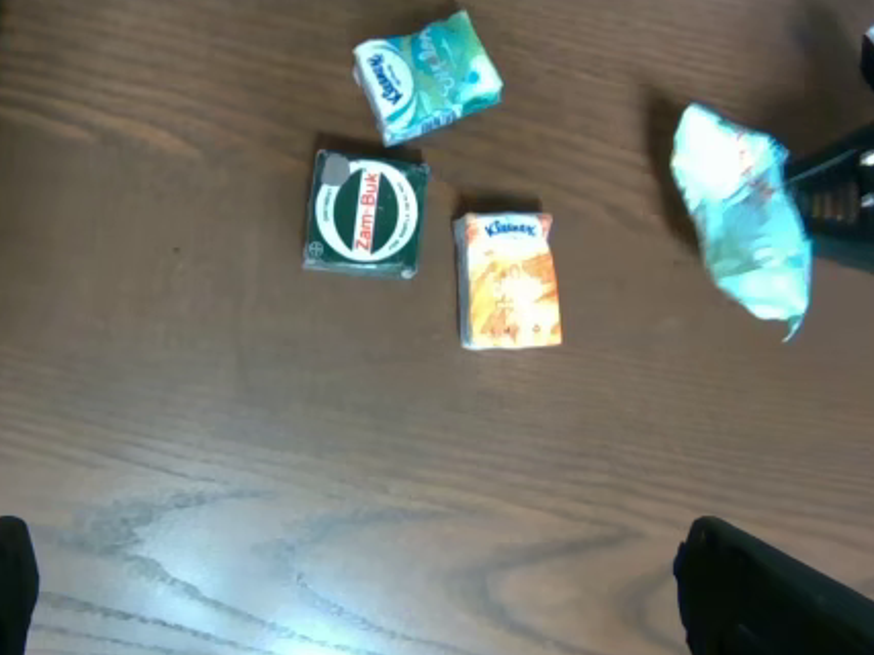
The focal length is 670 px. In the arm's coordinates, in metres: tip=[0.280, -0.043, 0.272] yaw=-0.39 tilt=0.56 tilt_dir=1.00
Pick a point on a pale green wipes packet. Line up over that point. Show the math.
Pale green wipes packet: pixel (424, 74)
Spot straight below the gripper: (292, 429)
Error right in the picture ≈ 0.067 m
Error up in the picture ≈ 0.192 m
Picture right, in the arm's axes = (cos(yaw), sin(yaw)) = (cos(-0.39), sin(-0.39)) = (0.925, -0.380)
Picture up, in the arm's axes = (-sin(yaw), cos(yaw)) = (0.380, 0.925)
Move = error right * picture right + error up * picture up = 0.067 * (0.925, -0.380) + 0.192 * (0.380, 0.925) = (0.135, 0.152) m
Goal = tip + move = (0.280, -0.043) + (0.135, 0.152) = (0.415, 0.109) m
Distance to move = sqrt(0.135^2 + 0.152^2) = 0.203 m
Lined up already (within 0.02 m)? 0.203 >= 0.02, so no
